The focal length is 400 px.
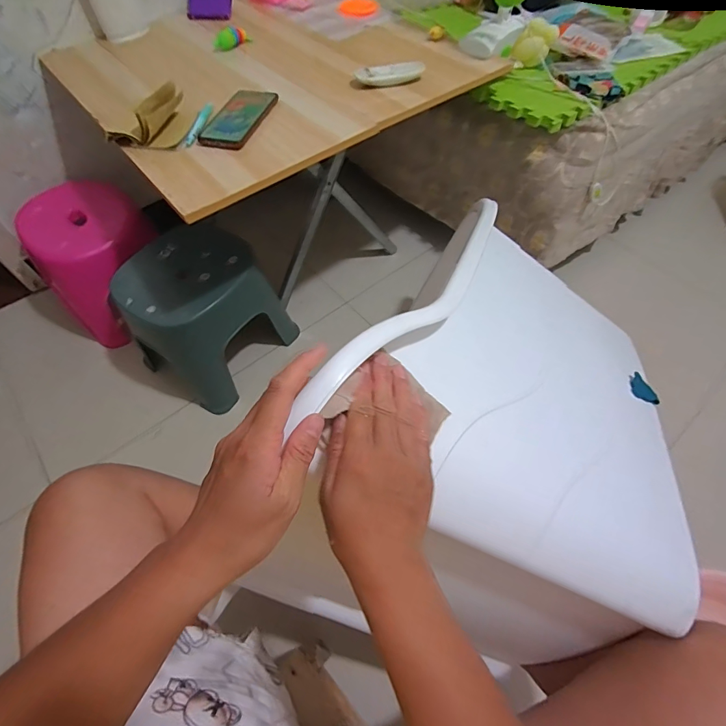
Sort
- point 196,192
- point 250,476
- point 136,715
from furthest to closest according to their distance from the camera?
point 196,192 → point 136,715 → point 250,476

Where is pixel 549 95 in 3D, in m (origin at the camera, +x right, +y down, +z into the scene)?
(0.384, -0.551, 0.821)

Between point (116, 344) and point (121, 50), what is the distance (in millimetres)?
674

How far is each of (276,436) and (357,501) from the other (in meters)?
0.070

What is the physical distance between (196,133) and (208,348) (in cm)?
40.7

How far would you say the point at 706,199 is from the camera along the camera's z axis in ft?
4.716

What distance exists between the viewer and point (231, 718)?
39.3 centimetres

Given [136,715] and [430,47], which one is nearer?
[136,715]

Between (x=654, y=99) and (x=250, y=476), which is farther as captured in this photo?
(x=654, y=99)

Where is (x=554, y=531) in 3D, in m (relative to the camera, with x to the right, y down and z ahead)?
(0.222, 0.196, 0.468)

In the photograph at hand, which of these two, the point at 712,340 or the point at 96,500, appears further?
the point at 712,340

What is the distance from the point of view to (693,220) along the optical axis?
139.7 cm

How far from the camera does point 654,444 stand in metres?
0.479

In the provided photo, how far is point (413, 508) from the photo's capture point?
10.86 inches

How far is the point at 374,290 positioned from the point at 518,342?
2.179ft

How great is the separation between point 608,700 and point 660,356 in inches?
36.57

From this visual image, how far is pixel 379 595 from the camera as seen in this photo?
0.257 meters

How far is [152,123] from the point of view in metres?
0.619

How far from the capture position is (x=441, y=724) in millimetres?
237

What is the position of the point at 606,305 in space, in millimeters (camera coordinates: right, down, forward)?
(682, -162, 1126)

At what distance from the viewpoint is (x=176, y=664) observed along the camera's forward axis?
0.405m

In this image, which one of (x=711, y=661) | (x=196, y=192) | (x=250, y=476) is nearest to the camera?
(x=250, y=476)

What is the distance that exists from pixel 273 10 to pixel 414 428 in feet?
3.674
